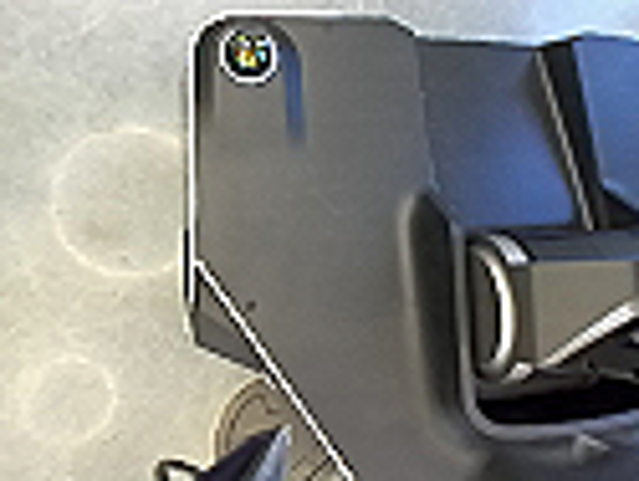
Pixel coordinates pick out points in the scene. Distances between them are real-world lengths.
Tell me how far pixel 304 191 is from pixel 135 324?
16.53 inches

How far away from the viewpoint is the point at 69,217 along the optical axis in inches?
27.87

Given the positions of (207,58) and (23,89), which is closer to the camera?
(207,58)

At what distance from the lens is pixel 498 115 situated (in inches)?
20.69

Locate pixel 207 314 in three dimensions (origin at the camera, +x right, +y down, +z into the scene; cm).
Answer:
(-10.2, 6.8, 43.5)

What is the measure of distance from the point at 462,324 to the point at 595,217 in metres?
0.235

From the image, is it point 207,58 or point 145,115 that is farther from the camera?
point 145,115

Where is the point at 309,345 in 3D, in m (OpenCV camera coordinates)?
(-0.008, 0.091, 0.405)

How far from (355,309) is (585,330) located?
0.613 feet

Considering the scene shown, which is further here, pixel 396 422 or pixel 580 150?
pixel 580 150

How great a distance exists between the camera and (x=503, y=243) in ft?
1.207

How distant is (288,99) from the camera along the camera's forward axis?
44.7 cm

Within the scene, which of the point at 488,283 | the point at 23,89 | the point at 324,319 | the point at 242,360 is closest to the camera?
the point at 488,283

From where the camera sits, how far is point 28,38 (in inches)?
28.00

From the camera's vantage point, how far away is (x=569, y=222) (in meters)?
0.502

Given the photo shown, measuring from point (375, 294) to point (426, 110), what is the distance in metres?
0.223

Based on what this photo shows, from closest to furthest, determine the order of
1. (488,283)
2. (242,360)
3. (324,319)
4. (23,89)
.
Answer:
(488,283) < (324,319) < (242,360) < (23,89)

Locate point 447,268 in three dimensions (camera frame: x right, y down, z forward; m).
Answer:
(0.111, 0.024, 0.396)

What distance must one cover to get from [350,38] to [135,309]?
0.498m

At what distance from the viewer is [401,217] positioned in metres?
0.433

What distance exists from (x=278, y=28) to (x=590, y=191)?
37.6cm

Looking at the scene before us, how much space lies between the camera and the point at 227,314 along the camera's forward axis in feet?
1.362

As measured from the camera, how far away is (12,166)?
701mm
